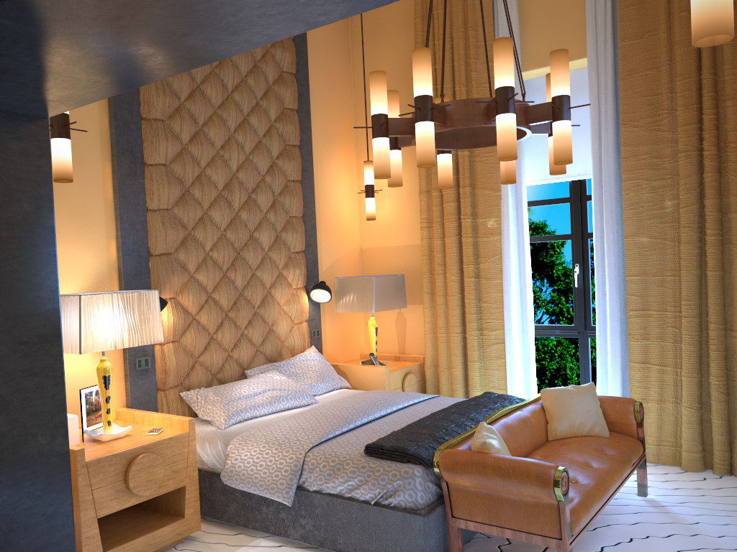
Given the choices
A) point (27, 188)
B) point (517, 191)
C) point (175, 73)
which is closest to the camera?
point (175, 73)

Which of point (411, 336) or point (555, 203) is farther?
point (411, 336)

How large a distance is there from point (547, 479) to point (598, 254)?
2481mm

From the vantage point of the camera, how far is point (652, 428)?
4.54 m

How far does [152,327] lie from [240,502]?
3.64ft

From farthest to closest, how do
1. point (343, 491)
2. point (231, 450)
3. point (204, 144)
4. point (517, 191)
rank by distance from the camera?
point (517, 191)
point (204, 144)
point (231, 450)
point (343, 491)

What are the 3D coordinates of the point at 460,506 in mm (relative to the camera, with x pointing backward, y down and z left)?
(-3014, 1026, -433)

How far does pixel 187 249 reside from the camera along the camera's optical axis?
4314 millimetres

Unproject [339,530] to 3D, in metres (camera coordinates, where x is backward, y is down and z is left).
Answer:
(-3.23, 1.22, 0.15)

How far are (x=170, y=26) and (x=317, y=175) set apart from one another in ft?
13.3

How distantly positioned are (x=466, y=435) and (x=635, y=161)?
8.12ft

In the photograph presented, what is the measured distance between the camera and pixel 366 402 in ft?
13.7

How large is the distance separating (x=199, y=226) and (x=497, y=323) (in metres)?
2.45

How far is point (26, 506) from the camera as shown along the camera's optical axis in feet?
7.50

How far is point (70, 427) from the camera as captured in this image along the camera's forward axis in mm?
3359

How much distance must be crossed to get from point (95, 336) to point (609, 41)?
3956mm

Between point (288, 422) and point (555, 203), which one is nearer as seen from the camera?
point (288, 422)

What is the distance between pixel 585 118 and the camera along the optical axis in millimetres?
5047

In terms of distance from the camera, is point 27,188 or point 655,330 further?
point 655,330

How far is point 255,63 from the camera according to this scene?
4929mm

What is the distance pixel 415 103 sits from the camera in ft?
9.57

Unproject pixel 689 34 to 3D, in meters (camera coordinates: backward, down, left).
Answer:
(-4.21, -1.69, -2.12)

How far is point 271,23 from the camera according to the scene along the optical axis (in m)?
1.58
